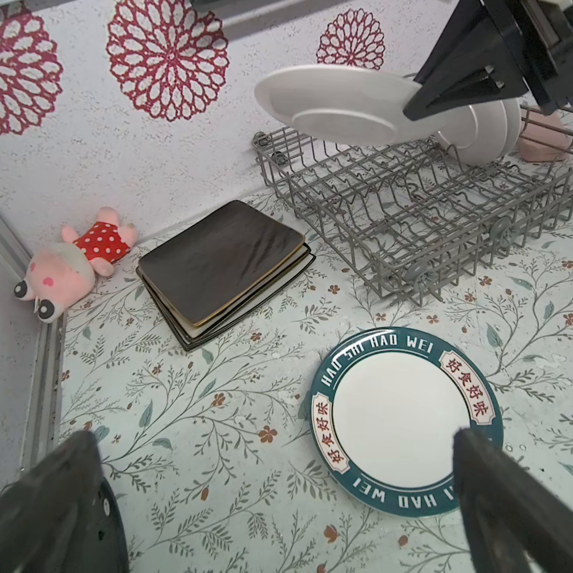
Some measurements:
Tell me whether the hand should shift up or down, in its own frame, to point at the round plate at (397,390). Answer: Down.
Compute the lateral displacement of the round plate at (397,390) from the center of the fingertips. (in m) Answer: Right 0.130 m.
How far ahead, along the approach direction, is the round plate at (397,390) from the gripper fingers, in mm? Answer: 223 mm.
